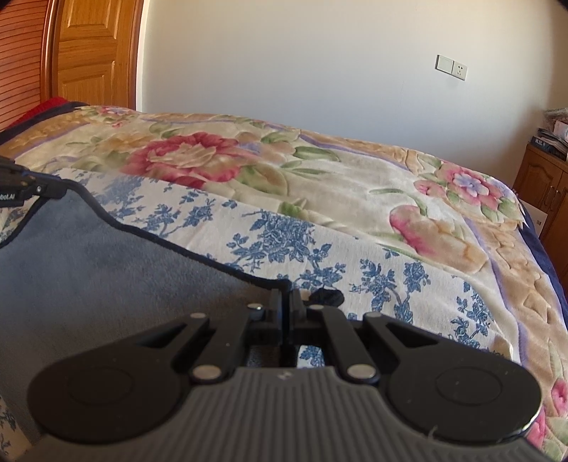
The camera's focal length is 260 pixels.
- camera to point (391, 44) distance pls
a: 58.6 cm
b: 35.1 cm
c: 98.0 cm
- c
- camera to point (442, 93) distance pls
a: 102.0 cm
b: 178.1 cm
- a
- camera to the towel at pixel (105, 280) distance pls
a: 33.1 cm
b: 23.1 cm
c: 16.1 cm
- c
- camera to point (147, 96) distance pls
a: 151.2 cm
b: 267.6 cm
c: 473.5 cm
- a
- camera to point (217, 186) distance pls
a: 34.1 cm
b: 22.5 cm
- a
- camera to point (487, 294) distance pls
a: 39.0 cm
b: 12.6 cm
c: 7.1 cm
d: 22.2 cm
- d
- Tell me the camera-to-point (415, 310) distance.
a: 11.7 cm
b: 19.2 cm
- b
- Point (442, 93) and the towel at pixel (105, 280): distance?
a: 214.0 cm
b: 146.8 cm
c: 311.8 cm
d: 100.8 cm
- b
